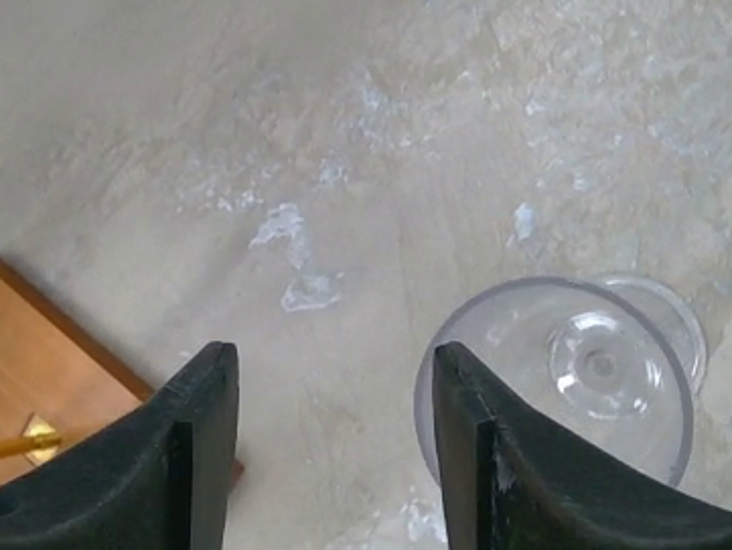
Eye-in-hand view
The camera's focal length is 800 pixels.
Question: What's the extra depth of the spot at pixel (3, 232) beyond the spot at pixel (607, 15)? Give it in inches.
Answer: 4.7 in

Question: Say how far the spot at pixel (386, 433) is from the spot at pixel (370, 352). Give it in inches.
Answer: 1.6 in

Question: So how far away from us is the spot at pixel (657, 488) in this picture? Give it in inches.
Answer: 3.3 in

